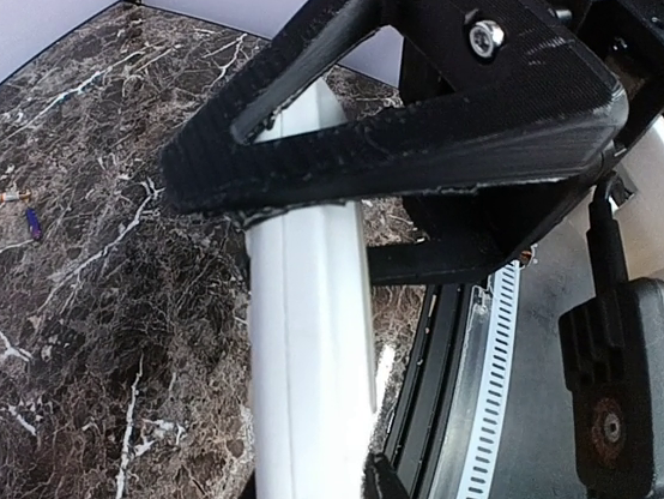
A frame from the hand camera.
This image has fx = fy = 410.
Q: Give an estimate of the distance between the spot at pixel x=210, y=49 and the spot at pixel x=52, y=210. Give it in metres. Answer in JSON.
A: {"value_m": 0.384}
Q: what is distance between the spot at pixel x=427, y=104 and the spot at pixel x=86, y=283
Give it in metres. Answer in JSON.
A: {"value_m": 0.401}
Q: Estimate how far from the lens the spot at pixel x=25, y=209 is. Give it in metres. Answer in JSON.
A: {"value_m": 0.381}
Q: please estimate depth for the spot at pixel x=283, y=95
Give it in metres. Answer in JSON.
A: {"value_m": 0.078}
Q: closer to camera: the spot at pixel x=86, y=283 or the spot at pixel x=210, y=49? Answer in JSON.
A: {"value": "spot at pixel x=86, y=283"}
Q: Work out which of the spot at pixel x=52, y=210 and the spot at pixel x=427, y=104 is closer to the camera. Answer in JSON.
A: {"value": "spot at pixel x=427, y=104"}
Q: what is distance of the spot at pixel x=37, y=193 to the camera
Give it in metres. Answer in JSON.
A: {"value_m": 0.396}
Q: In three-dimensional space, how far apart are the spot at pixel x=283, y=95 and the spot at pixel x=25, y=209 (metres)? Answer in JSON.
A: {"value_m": 0.457}
